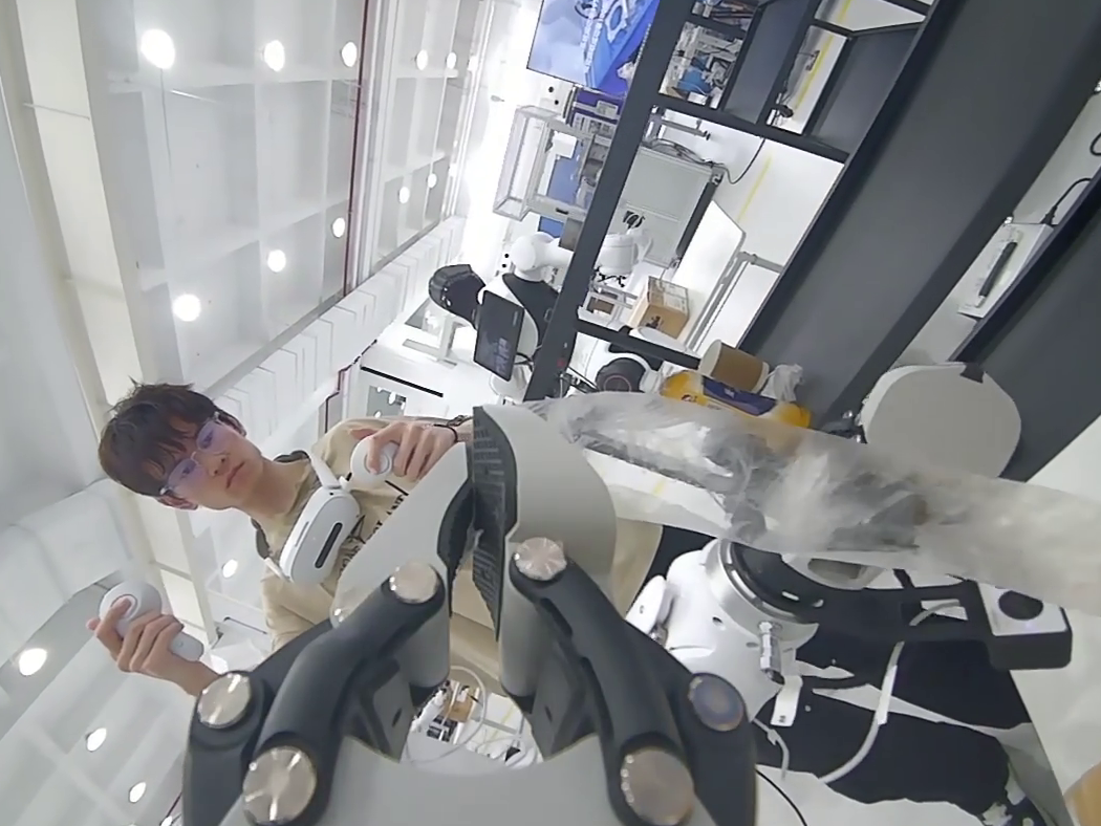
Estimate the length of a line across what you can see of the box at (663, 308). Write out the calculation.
Physical size ≈ 15.7 cm
Endpoints: (639, 301), (689, 316)
Size in the image = √((689 - 639)² + (316 - 301)²) = 52 px
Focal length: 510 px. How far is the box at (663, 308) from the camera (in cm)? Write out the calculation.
Depth = focal length · physical size / size in the image = 510 · 15.7 / 52 = 154.0 cm
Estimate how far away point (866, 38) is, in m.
1.311
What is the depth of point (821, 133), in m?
1.451
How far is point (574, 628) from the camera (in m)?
0.076
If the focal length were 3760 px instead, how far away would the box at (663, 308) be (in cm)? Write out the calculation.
Depth = focal length · physical size / size in the image = 3760 · 15.7 / 52 = 1135.2 cm
